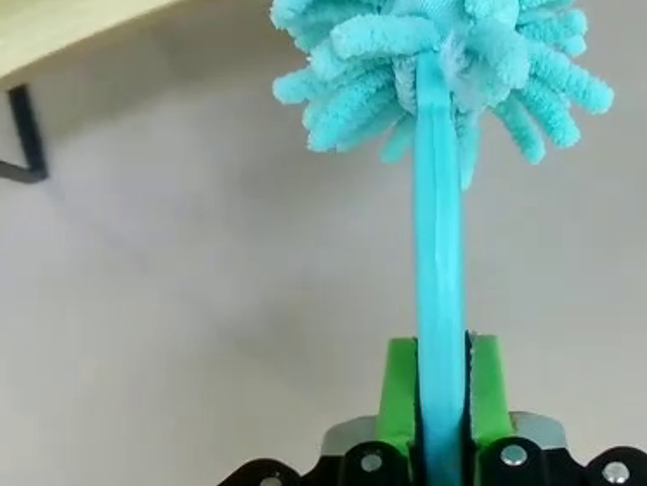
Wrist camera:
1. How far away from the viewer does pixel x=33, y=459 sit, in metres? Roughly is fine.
0.33 m
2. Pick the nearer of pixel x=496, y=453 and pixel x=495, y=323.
pixel x=496, y=453
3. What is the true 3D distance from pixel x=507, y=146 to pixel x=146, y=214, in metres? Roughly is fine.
0.21 m
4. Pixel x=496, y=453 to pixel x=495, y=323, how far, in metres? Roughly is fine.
0.27 m
